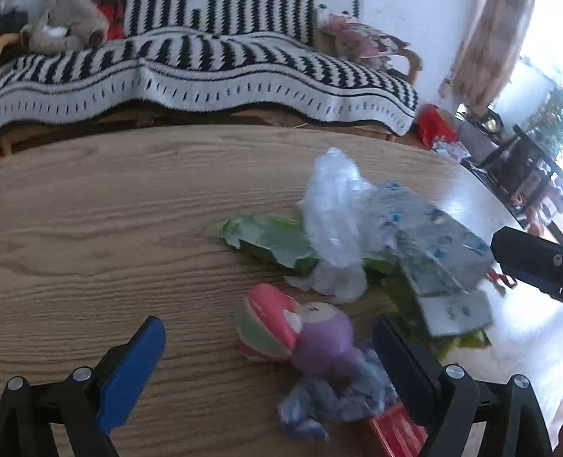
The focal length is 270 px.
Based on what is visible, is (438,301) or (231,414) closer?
(231,414)

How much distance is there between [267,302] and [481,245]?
146 millimetres

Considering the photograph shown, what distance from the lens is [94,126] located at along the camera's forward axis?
0.630 metres

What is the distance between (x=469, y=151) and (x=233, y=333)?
9.150 feet

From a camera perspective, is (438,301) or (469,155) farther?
(469,155)

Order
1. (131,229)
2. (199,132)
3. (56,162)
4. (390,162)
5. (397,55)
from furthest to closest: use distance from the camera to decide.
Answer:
1. (397,55)
2. (390,162)
3. (199,132)
4. (56,162)
5. (131,229)

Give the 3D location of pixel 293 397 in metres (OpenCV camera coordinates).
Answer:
(0.007, 0.090, 0.123)

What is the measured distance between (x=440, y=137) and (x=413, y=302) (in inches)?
89.91

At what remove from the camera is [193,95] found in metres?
0.690

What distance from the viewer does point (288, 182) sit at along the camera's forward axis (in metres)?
0.289

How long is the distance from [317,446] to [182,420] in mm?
80

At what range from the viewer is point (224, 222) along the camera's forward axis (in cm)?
22.7

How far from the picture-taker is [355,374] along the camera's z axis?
0.123 metres

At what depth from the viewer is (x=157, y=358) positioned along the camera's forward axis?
0.093m

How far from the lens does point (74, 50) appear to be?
54.7 centimetres

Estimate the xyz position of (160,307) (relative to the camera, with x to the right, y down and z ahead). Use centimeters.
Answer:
(-8.0, 5.2, 16.1)

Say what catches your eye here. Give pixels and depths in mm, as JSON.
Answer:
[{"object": "pink-and-purple soft toy", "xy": [300, 332], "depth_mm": 129}]

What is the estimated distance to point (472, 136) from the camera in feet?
6.546
